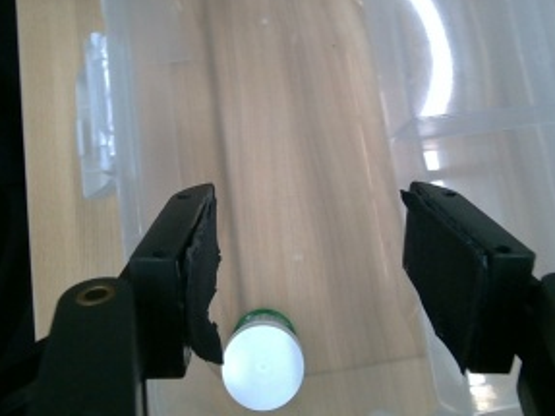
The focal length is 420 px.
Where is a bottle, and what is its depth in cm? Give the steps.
Position in the image: (263, 362)
Opposite edges: (227, 342), (301, 379)
Size in pixels = sqrt((301 - 227)^2 + (379 - 342)^2) = 83 px
Actual size: about 4.0 cm
Distance from the camera = focal length * actual size / size in pixels = 420 * 4.0 / 83 = 20.2 cm
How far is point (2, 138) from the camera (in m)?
0.31
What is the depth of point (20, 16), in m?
0.29
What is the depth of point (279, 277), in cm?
26.5
